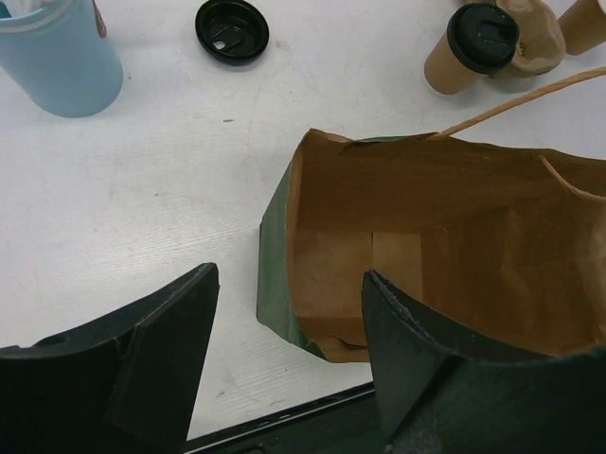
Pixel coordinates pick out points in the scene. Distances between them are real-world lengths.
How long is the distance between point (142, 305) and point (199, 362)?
1.48 inches

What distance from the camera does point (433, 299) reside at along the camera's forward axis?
440mm

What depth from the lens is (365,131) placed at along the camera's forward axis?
491 millimetres

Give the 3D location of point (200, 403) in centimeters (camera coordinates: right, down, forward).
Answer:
(-10.9, 18.6, 39.9)

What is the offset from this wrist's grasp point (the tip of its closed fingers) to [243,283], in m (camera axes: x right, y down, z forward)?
(-0.061, 0.043, 0.279)

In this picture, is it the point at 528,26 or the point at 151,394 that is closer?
the point at 151,394

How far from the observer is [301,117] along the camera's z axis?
0.475m

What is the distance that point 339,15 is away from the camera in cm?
51.1

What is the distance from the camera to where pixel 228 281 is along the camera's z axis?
42.5 centimetres

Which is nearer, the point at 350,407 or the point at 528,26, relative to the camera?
the point at 350,407

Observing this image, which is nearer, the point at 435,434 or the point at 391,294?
the point at 435,434

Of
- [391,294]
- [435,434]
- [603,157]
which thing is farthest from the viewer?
[603,157]

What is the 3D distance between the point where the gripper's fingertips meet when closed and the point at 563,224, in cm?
22.7

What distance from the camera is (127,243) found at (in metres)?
0.409

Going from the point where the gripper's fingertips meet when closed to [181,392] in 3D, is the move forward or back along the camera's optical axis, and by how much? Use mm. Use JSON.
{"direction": "back", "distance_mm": 43}

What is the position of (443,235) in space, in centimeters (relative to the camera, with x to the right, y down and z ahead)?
(16.1, 0.4, 42.0)

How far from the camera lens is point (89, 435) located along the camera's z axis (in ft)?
0.216

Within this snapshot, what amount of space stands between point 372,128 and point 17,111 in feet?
1.370

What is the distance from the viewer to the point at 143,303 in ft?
0.330

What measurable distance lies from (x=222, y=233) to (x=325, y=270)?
12.8 cm

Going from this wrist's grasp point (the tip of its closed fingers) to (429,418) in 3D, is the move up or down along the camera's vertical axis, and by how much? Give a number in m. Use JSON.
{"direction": "down", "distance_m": 0.018}

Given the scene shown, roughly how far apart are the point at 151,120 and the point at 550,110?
0.574 metres

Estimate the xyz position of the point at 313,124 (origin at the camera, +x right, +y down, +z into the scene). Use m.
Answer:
(0.016, -0.137, 0.478)

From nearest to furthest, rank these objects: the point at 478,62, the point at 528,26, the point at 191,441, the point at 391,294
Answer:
the point at 391,294 < the point at 191,441 < the point at 478,62 < the point at 528,26

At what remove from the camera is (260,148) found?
458 mm

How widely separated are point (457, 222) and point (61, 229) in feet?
1.382

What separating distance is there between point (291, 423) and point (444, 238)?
0.885ft
